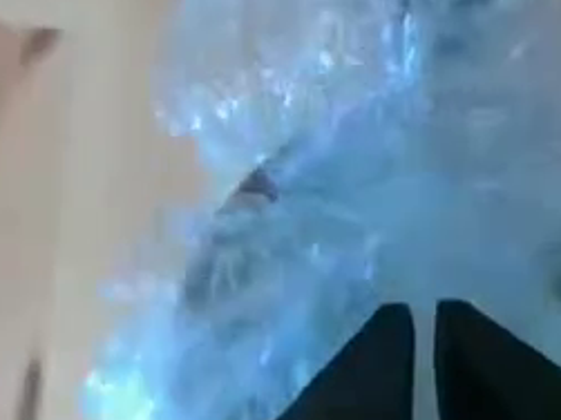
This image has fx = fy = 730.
camera-to-pixel (184,144) distance:
8.6 inches
pixel (166,103) range from camera:
8.6 inches
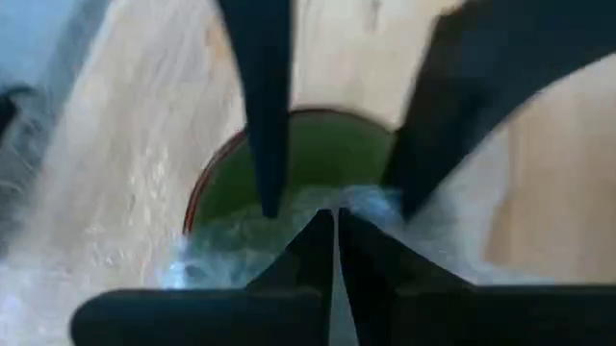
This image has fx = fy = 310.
camera-to-pixel (427,130) distance:
3.4 inches
pixel (115,113) range from camera:
7.4 inches
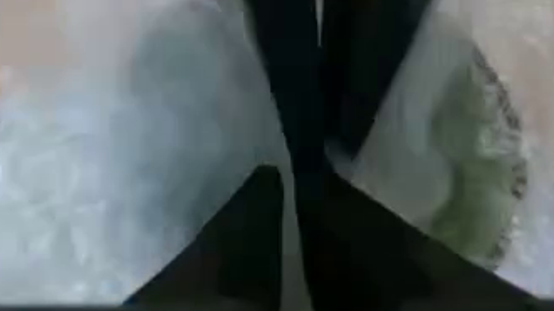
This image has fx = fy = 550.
camera-to-pixel (254,197) distance:
3.5 inches
pixel (210,273) range from camera:
2.5 inches
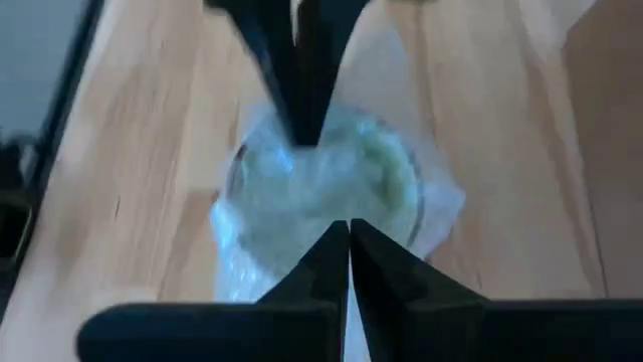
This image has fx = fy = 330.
camera-to-pixel (522,292) distance:
9.0 inches
pixel (291,170) range from camera:
5.9 inches
